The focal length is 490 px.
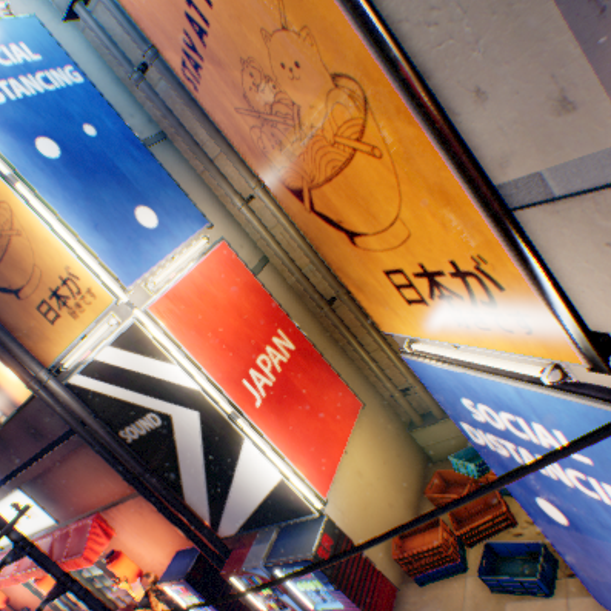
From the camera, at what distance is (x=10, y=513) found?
13.5 meters

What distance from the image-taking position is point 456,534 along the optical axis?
27.3 ft

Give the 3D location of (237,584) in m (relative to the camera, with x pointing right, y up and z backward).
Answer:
(-1.28, -5.28, -8.60)

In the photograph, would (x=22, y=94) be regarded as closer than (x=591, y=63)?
No

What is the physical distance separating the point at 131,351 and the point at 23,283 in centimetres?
201

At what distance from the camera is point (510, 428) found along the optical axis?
4371 mm

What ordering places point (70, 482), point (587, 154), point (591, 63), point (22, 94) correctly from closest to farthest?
point (591, 63)
point (587, 154)
point (22, 94)
point (70, 482)

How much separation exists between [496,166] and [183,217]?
22.5 ft

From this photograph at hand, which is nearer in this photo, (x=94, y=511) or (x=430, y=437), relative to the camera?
(x=430, y=437)

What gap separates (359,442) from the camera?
9.57m

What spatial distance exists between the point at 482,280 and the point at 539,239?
383 millimetres

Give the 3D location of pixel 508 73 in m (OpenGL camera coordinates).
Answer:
(0.81, 0.93, -2.28)

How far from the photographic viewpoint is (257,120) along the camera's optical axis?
4.04 metres

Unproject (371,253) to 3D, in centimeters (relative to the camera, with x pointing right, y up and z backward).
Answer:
(50, 38, -410)

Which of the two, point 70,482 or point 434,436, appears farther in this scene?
point 70,482

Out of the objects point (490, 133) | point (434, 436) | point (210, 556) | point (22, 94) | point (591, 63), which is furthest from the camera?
point (434, 436)

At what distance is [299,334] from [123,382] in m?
3.50

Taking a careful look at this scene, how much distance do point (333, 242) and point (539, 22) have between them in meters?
2.68

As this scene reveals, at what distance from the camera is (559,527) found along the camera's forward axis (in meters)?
5.24

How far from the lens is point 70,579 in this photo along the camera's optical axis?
736 cm

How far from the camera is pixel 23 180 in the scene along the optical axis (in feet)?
22.0

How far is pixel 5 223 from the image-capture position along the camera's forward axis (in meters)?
6.85

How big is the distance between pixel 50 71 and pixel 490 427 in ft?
27.2
